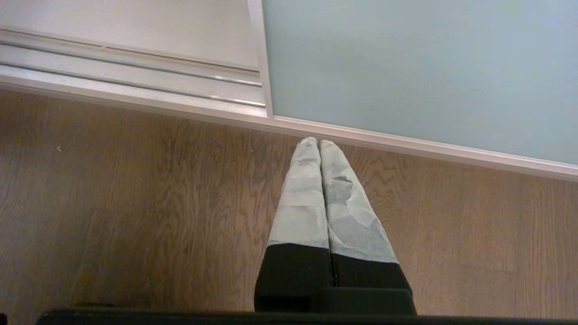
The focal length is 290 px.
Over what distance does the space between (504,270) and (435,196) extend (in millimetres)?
223

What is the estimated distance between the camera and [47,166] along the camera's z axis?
2.057 feet

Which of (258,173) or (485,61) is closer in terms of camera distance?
(485,61)

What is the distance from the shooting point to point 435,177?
669mm

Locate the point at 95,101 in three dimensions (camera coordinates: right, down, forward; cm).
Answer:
(-43.4, -13.7, 63.7)

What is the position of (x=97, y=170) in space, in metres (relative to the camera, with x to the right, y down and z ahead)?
(-0.426, 0.017, 0.632)

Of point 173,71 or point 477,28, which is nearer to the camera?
point 477,28

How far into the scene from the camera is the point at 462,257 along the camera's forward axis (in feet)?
2.120

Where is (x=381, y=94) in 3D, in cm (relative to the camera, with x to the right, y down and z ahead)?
(12.1, -9.2, 38.3)

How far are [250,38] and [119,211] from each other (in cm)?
46.5

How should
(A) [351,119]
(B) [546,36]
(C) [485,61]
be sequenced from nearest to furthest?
(B) [546,36] → (C) [485,61] → (A) [351,119]

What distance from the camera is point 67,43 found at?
1.925 ft

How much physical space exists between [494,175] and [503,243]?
0.511 ft

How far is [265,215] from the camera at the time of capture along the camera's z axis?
641 millimetres

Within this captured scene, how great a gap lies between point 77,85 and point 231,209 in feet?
1.323

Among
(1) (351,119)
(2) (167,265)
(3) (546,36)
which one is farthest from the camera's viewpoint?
(2) (167,265)

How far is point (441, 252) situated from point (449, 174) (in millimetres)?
179

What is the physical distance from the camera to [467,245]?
0.650 meters

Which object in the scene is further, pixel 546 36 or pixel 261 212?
pixel 261 212

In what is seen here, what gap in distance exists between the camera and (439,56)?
0.904 ft

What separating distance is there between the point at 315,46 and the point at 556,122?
360 millimetres

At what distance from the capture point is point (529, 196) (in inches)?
26.40

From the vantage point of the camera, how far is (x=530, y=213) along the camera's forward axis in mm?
665
